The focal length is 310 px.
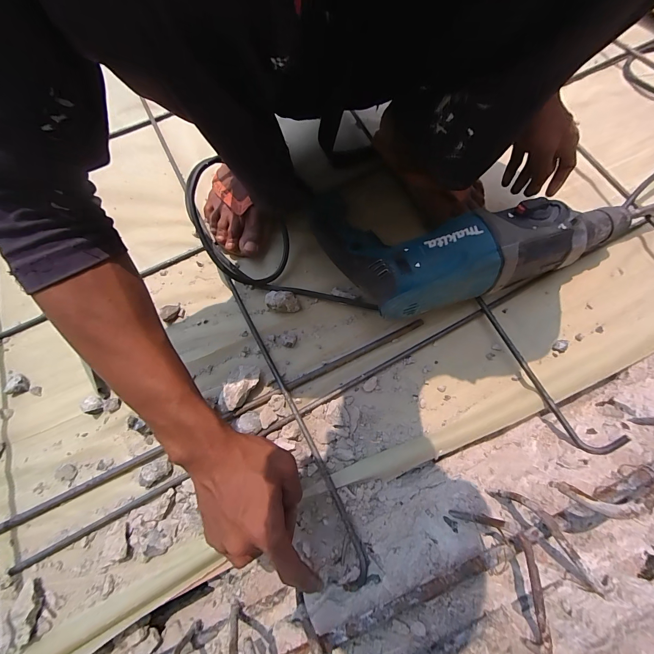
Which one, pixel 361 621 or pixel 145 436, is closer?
pixel 361 621

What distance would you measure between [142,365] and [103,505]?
217 mm

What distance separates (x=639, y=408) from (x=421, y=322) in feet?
0.790

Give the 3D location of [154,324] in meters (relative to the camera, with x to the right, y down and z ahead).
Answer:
(-0.140, -0.002, 0.252)

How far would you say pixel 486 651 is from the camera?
0.753 ft

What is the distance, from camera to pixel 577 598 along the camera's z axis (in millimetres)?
231

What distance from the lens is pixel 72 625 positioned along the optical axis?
0.968 ft

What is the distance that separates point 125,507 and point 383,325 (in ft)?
1.167

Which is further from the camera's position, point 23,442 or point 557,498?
point 23,442

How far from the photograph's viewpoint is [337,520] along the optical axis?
1.114 ft

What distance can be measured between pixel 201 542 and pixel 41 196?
33.1cm

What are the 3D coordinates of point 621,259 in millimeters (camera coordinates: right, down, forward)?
(398, -91, 422)

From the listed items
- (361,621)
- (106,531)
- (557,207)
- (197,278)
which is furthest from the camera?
(197,278)

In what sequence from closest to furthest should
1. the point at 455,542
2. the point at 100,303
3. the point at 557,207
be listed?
the point at 100,303, the point at 455,542, the point at 557,207

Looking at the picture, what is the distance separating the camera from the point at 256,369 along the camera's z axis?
1.236 ft

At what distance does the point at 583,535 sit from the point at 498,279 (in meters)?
0.245

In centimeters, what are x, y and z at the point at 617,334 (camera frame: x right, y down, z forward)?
(36.1, 0.9, 38.8)

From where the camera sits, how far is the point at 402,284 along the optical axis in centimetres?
32.8

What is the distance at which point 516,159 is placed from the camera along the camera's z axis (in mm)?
427

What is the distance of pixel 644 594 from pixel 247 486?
0.953 ft

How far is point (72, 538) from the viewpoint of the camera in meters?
0.323

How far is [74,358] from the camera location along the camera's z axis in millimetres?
391
